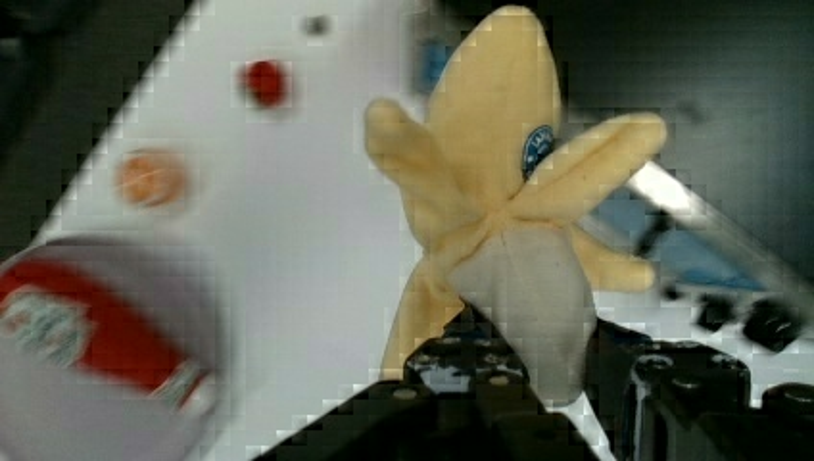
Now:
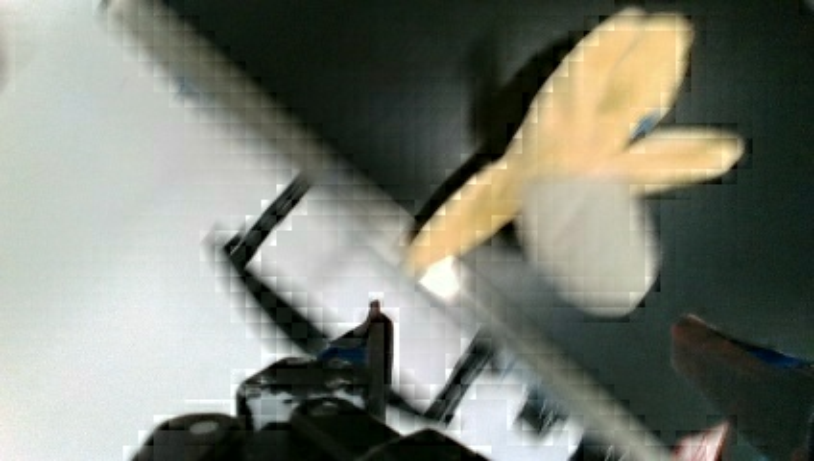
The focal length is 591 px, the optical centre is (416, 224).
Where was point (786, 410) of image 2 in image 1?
on the gripper
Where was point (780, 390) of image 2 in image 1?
on the gripper
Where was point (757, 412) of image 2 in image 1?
on the gripper
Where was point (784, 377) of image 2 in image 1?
on the gripper
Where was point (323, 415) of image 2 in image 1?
on the gripper
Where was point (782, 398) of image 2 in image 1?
on the gripper
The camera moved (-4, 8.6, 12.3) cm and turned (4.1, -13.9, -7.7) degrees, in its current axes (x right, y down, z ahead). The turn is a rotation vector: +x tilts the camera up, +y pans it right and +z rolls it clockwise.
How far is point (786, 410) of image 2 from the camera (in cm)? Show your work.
In image 1: it moves with the camera, so can't triangulate
Depth ≈ 12.1 cm
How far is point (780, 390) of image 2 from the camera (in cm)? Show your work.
In image 1: it moves with the camera, so can't triangulate
Depth ≈ 12.3 cm
